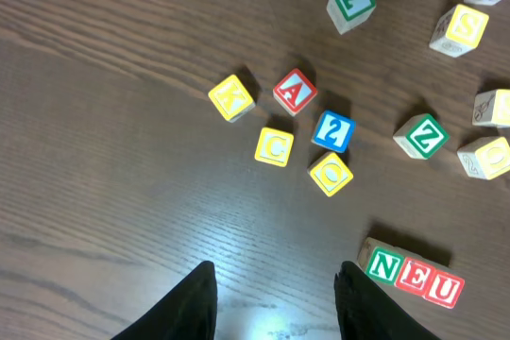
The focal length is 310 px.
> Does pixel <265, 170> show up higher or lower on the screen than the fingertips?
Higher
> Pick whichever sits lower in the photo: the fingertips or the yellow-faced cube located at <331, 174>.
The fingertips
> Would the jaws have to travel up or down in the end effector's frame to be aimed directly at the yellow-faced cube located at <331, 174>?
down
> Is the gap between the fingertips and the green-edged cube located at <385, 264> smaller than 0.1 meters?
No
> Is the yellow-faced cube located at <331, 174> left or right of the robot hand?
right
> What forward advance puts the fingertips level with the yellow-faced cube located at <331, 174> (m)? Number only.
0.175
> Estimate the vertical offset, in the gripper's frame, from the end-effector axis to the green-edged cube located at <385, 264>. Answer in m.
down by 0.130
